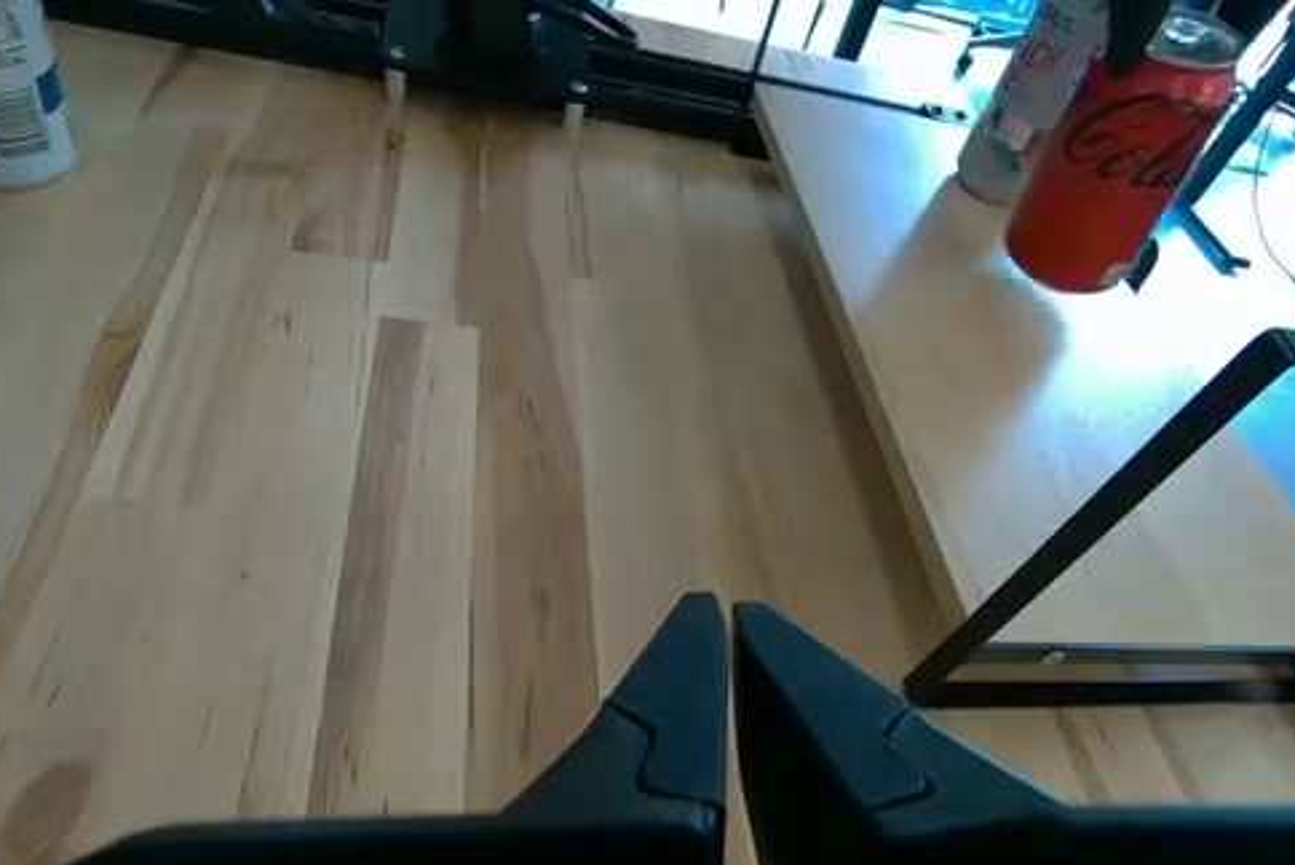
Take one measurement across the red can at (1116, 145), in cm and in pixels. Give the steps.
Physical size ≈ 6.5 cm
Opposite edges: (1065, 114), (1180, 184)
Apparent size = √((1180 − 1065)² + (184 − 114)²) = 135 px
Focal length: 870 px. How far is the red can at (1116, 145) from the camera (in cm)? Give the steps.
Distance from the camera = focal length × physical size / apparent size = 870 × 6.5 / 135 = 41.9 cm
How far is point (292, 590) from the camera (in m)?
0.290
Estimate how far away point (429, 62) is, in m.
0.504
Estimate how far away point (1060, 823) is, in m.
0.037
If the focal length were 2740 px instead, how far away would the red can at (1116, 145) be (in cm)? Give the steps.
Distance from the camera = focal length × physical size / apparent size = 2740 × 6.5 / 135 = 131.9 cm
